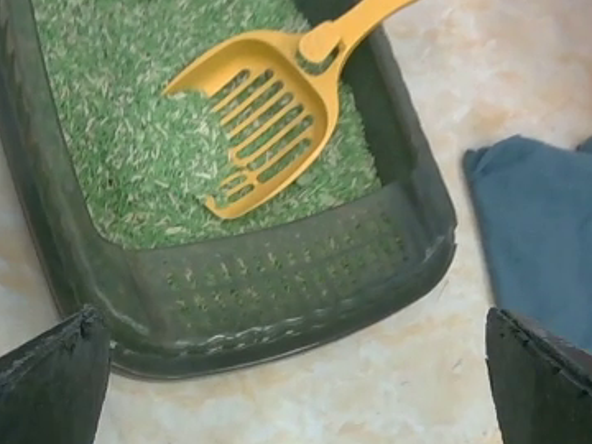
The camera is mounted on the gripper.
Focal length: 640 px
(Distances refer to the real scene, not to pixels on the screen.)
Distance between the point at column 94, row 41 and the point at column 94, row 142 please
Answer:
3.0 in.
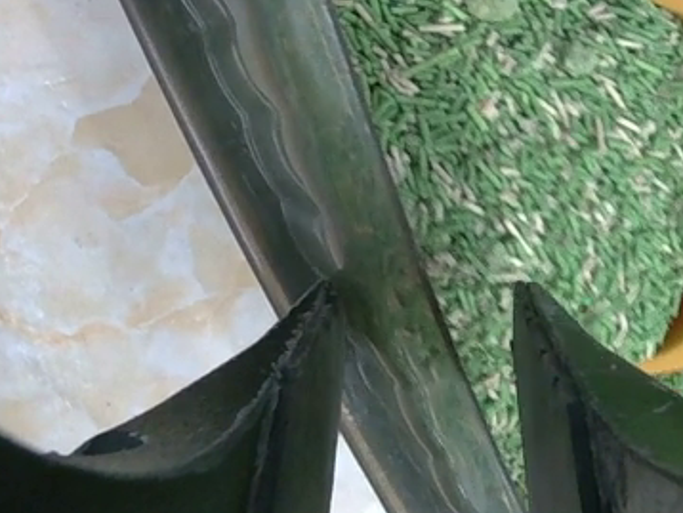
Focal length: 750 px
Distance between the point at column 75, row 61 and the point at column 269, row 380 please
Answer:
5.5 in.
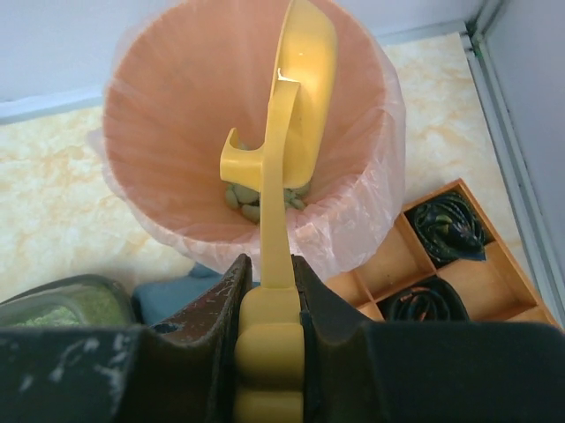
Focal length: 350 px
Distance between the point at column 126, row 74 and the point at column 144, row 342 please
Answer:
12.6 in.
